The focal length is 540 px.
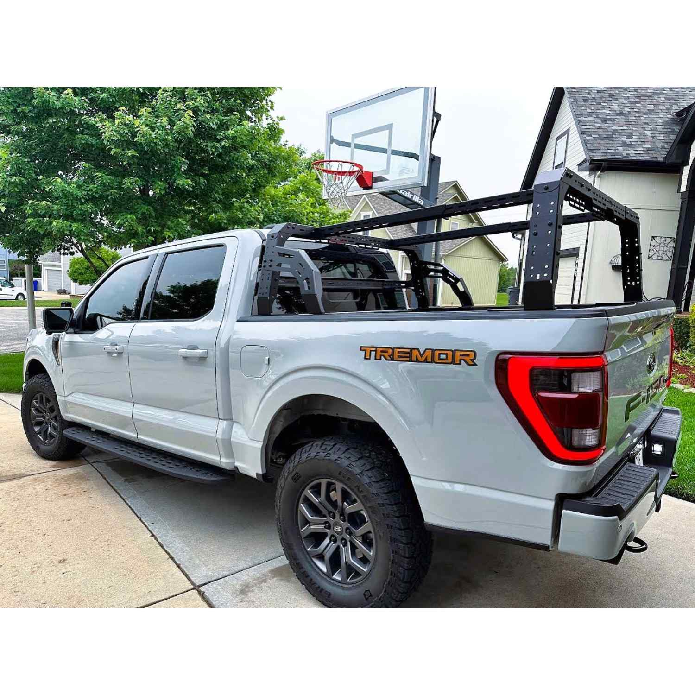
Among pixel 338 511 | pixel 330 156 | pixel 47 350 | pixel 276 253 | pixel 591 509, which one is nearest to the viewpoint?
pixel 591 509

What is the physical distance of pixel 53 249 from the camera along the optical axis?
30.9 ft

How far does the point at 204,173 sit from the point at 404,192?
349cm

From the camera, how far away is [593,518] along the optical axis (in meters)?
1.91

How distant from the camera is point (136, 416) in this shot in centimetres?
382

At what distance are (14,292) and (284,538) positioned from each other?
144 ft

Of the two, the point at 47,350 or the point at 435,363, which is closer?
the point at 435,363

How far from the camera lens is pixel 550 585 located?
300cm

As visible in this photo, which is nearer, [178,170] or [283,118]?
[178,170]

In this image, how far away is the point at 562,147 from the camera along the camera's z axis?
17047 mm

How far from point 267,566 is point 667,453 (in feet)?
7.56

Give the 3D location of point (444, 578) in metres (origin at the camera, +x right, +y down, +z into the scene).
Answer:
(0.55, 1.32, 3.06)

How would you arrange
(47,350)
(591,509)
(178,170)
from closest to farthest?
(591,509), (47,350), (178,170)

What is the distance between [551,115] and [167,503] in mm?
18479

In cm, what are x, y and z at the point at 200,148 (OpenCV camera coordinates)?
(-240, -327, 877)

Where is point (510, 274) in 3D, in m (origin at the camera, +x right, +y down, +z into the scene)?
(22.22, -9.89, 73.06)

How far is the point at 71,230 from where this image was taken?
8117 mm

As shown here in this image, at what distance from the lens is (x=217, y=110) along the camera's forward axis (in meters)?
8.94

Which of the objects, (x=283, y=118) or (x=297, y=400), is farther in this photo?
(x=283, y=118)

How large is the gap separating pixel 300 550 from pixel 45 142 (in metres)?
8.30

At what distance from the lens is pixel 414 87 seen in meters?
8.74

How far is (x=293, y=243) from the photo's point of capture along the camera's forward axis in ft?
11.6

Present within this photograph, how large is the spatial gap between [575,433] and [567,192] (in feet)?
3.25
